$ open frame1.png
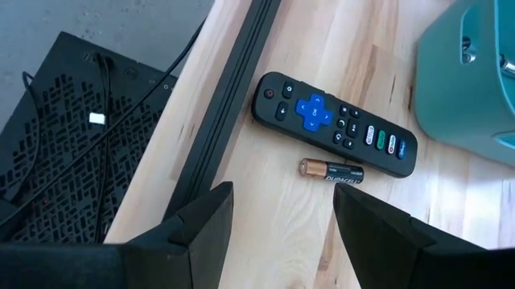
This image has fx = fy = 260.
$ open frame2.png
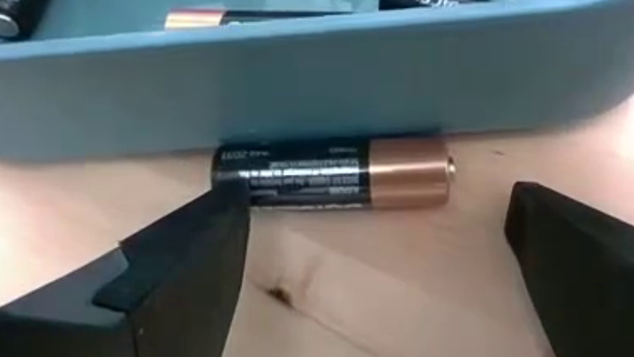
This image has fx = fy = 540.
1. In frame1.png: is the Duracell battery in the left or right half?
right
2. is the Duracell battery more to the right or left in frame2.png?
left
